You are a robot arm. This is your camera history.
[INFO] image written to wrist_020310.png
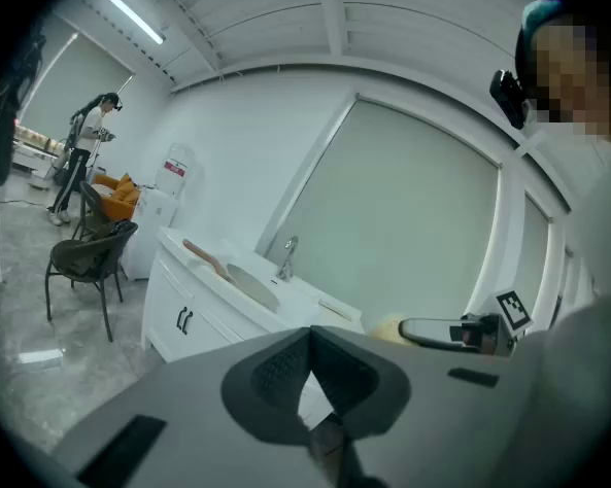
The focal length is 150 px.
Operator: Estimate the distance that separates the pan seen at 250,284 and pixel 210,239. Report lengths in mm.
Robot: I get 390 mm.
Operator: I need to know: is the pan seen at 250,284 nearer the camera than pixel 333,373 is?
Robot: No
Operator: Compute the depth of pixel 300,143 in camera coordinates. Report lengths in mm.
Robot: It's about 1049 mm away.
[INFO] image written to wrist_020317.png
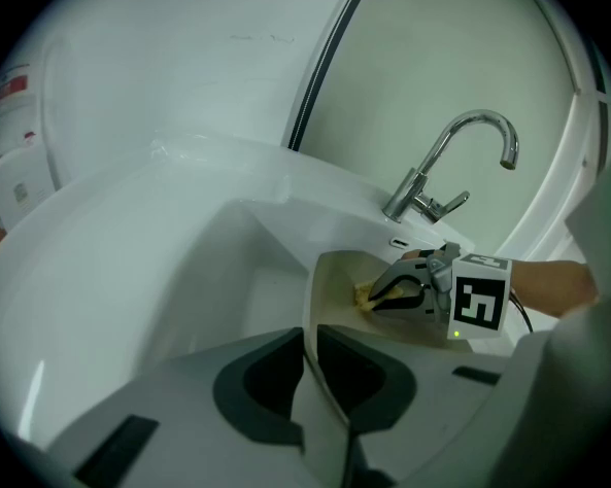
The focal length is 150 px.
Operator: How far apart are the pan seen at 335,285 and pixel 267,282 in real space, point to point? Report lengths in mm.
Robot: Close to 104 mm.
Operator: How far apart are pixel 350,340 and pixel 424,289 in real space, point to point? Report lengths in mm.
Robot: Roughly 168 mm.
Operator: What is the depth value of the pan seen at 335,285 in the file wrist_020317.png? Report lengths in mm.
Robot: I'd estimate 228 mm.
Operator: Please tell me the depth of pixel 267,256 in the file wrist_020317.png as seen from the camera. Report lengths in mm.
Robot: Estimated at 243 mm.
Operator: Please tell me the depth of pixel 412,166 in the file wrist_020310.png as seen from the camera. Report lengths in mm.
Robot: I'd say 1036 mm.
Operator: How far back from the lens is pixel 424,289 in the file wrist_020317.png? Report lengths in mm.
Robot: That's 172 mm.
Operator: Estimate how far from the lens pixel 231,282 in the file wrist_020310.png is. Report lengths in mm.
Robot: Depth: 531 mm.
